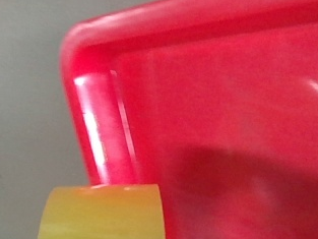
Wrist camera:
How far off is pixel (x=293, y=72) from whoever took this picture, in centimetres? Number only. 19.3
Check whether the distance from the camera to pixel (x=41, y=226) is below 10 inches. Yep.
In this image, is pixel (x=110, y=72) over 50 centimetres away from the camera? Nope.
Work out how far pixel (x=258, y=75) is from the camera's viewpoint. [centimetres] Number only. 20.5
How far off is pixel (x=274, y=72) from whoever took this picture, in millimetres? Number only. 199
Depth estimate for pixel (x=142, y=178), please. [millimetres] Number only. 291
